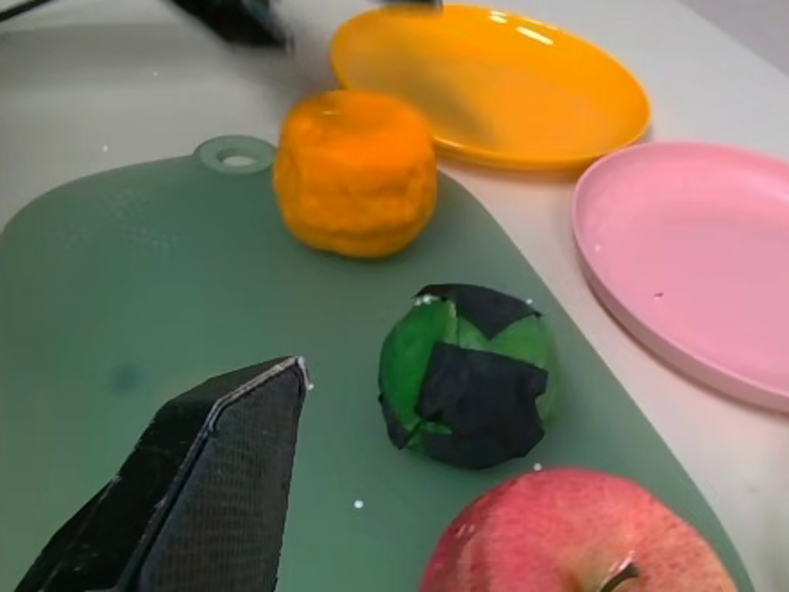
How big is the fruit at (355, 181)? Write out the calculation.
True size ≈ 7.1 cm
Edge pixels: (355, 92), (355, 256)
Apparent size = 256 - 92 = 164 px
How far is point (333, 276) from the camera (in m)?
0.302
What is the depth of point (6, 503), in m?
0.209
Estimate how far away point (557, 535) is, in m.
0.162
